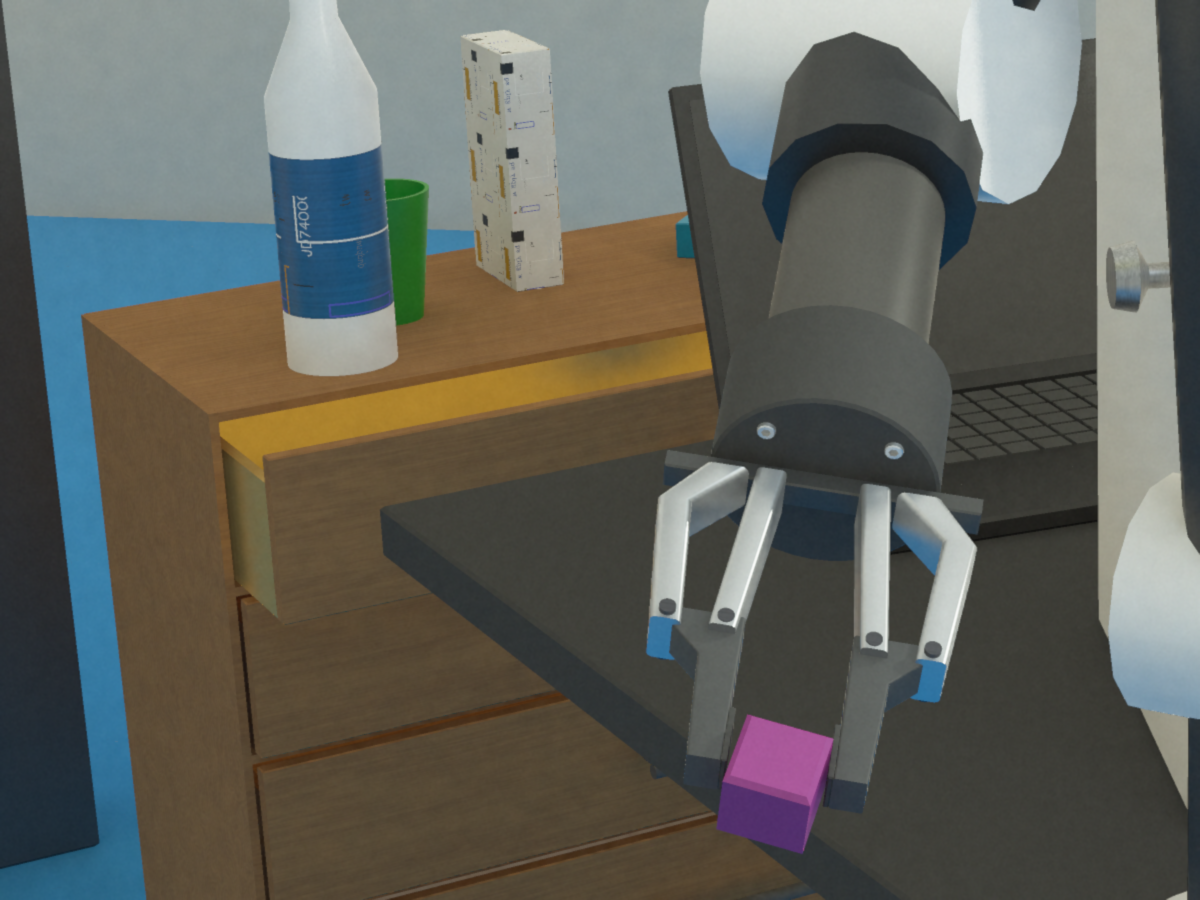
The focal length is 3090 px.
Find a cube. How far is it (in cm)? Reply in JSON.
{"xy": [774, 784], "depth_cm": 74.4}
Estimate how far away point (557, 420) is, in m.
2.033
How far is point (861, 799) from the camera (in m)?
0.756
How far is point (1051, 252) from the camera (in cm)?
179.1
